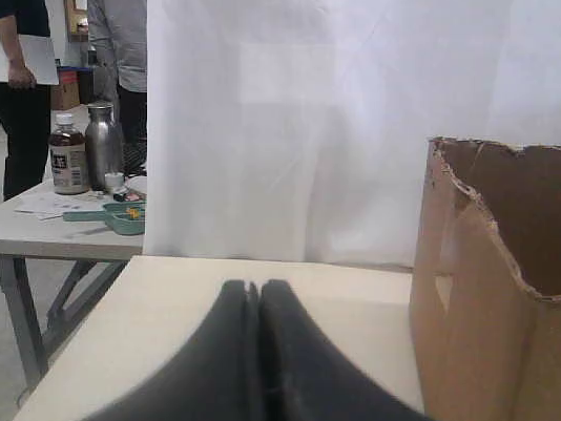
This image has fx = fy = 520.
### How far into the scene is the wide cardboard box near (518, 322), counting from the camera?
0.247 metres

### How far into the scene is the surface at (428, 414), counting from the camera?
0.446 metres

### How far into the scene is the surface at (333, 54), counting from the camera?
0.634 metres

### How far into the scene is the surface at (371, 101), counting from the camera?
0.652 metres

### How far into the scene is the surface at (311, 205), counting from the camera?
0.701 metres

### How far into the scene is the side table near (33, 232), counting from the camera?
0.820 metres

